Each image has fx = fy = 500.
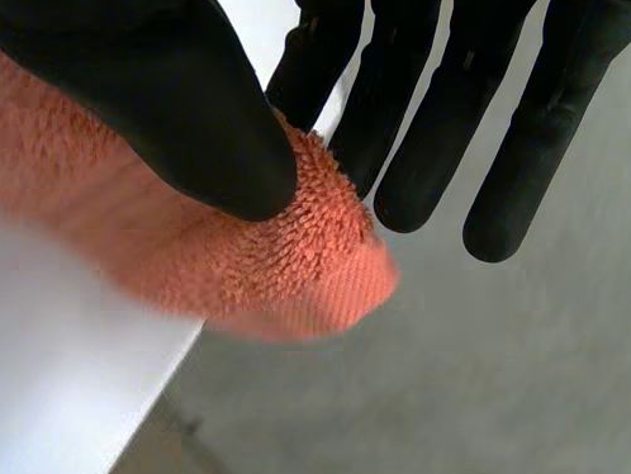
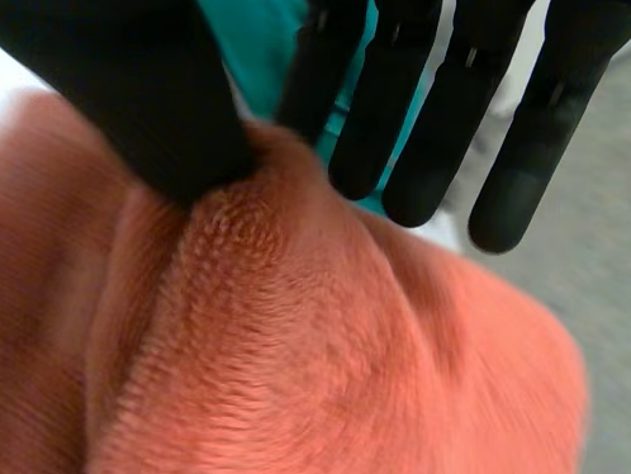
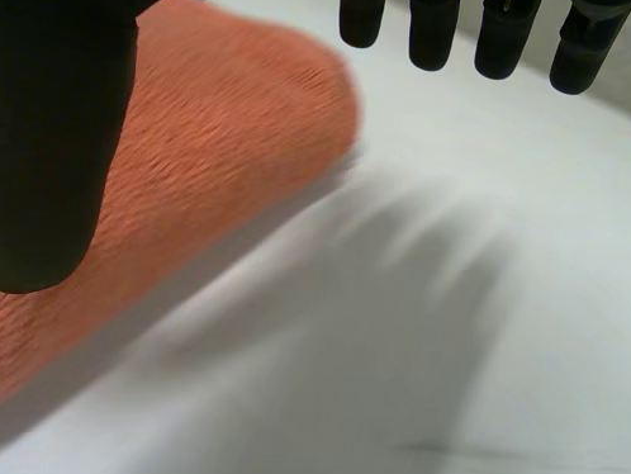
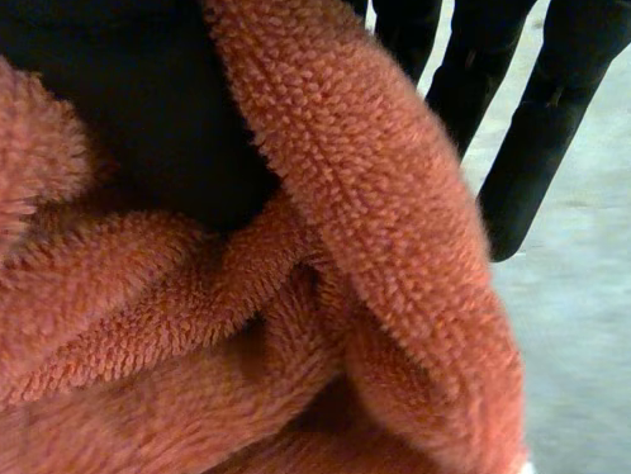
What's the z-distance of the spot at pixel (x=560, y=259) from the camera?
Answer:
about 49.1 cm
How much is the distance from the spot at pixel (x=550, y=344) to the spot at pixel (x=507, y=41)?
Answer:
about 47.2 cm
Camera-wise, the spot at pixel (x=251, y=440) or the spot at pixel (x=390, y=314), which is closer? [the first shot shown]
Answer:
the spot at pixel (x=390, y=314)
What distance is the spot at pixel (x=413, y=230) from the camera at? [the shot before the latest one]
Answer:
about 23.4 cm
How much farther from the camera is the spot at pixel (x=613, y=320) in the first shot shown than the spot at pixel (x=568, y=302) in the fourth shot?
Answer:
18.8 cm
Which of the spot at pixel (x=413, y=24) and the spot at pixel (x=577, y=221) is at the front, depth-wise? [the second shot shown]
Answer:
the spot at pixel (x=413, y=24)
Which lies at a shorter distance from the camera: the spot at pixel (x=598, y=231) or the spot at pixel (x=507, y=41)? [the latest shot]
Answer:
the spot at pixel (x=507, y=41)
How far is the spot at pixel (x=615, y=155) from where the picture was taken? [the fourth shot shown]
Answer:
about 45.4 cm
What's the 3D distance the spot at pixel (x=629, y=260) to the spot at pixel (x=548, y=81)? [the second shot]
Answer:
about 61.8 cm
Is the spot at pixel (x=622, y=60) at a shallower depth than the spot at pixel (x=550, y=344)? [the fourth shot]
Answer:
yep
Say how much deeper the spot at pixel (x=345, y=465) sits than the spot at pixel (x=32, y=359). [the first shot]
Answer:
about 84.7 cm
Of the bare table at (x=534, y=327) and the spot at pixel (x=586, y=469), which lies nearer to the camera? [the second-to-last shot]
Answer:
the spot at pixel (x=586, y=469)
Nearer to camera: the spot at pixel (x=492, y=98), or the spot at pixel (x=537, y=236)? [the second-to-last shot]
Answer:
the spot at pixel (x=537, y=236)
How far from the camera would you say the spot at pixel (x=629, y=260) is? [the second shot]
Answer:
about 61.9 cm
